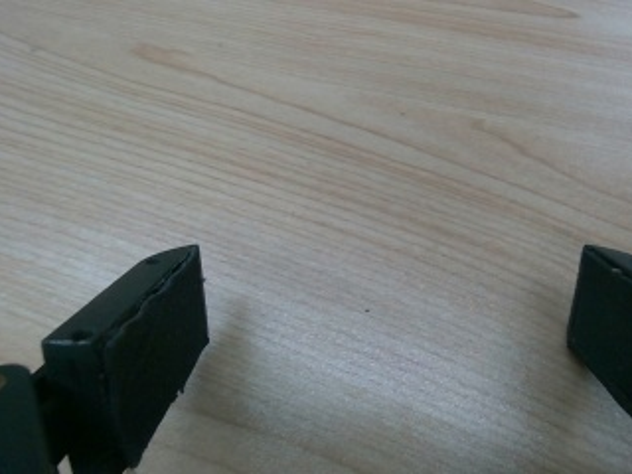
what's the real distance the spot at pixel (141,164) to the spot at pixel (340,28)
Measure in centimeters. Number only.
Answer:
7.9
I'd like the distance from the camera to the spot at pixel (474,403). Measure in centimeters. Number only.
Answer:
9.2
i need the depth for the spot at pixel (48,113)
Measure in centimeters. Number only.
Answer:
14.1
